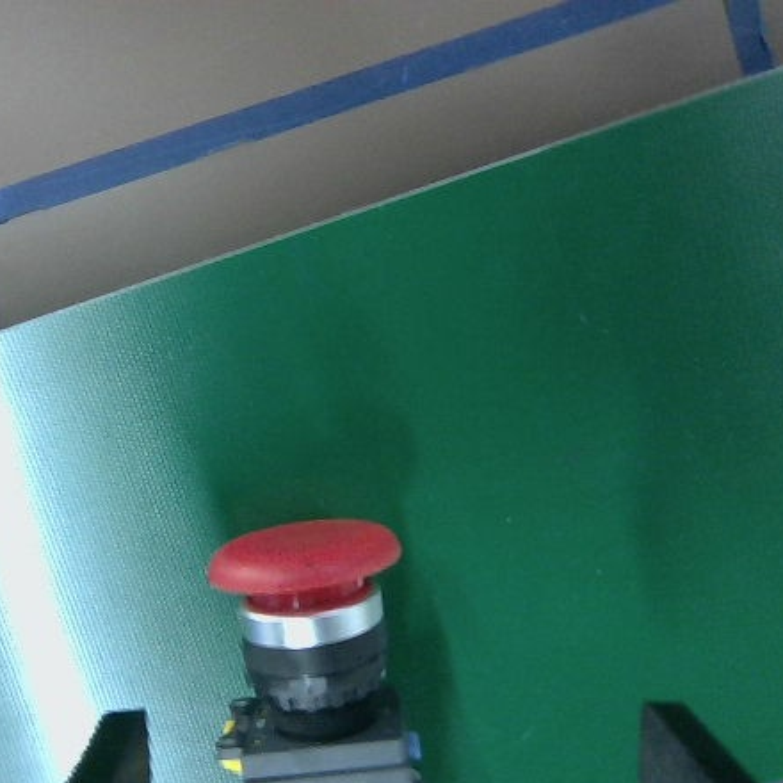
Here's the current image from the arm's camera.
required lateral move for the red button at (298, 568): left
